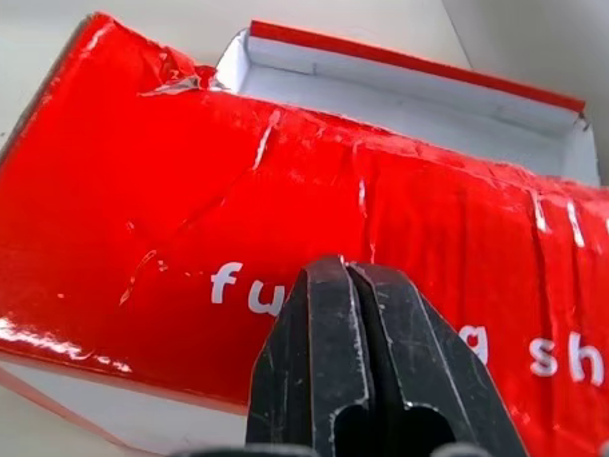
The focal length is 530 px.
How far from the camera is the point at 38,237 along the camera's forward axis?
0.373 feet

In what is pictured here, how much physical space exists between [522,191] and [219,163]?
76 mm

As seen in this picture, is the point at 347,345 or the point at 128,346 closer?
the point at 347,345

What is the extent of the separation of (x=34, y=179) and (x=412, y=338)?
0.095m

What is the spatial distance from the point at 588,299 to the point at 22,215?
5.00 inches

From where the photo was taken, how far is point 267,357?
7.1cm

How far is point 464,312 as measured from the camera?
0.368ft

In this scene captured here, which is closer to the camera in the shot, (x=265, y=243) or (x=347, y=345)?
(x=347, y=345)

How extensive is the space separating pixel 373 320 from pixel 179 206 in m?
0.064

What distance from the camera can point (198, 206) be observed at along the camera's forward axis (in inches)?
4.80

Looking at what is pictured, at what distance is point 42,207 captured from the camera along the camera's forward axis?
117 mm

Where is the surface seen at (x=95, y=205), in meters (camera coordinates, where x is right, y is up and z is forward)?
(-0.047, 0.005, 0.119)

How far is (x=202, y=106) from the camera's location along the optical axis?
0.455 ft

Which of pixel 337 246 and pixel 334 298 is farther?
pixel 337 246

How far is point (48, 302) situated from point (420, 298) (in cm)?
7.5

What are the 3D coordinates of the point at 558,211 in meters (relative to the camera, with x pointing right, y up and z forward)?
(0.063, 0.004, 0.129)

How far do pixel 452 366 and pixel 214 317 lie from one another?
2.22 inches

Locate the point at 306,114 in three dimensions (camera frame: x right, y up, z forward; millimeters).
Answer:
(1, 31, 144)

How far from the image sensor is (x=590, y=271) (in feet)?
0.393

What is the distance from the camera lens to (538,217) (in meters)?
0.127

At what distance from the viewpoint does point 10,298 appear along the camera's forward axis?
106mm
